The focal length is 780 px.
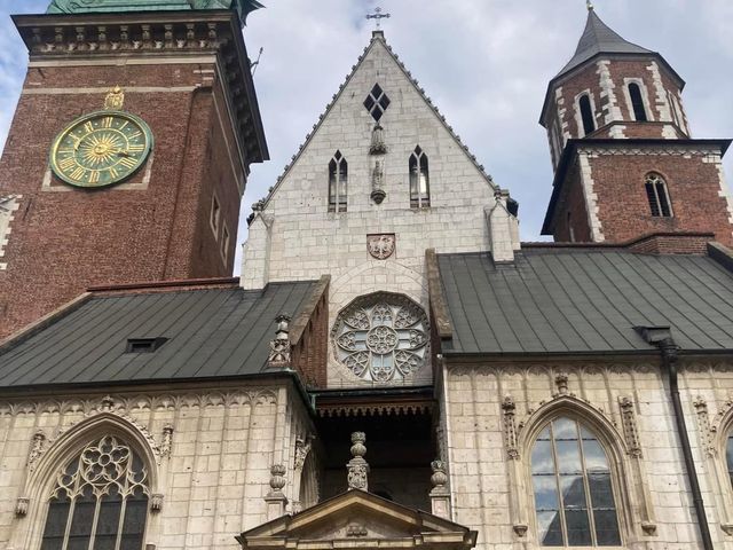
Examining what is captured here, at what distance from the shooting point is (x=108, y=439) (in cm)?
1694

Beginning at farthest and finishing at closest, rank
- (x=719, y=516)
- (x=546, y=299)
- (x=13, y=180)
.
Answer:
(x=13, y=180), (x=546, y=299), (x=719, y=516)

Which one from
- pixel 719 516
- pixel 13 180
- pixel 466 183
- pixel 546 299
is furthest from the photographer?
pixel 13 180

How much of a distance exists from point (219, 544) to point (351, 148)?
14537 mm

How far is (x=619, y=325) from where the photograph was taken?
18.4 meters

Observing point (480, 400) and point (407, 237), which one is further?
point (407, 237)

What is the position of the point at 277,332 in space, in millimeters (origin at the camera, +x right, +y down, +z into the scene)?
(-2004, 1306, 17641)

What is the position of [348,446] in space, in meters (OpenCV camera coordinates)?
(-0.45, 4.37, 19.94)

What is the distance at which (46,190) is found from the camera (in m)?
29.1

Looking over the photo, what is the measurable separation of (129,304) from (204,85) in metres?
11.9

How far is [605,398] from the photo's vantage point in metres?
16.5

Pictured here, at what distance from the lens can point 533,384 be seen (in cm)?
1670

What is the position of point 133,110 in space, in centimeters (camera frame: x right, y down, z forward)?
(-927, -654, 3108)

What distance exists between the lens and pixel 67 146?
30125 millimetres

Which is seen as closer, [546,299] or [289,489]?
[289,489]

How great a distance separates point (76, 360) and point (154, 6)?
798 inches

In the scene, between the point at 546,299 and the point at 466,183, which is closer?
the point at 546,299

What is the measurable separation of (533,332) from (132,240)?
15794 millimetres

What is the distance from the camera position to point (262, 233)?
2423cm

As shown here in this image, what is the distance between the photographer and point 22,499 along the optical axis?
16.0 meters

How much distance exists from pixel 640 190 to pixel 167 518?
69.8 ft

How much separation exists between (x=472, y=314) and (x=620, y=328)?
11.5 ft

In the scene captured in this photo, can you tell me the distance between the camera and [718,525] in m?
15.0
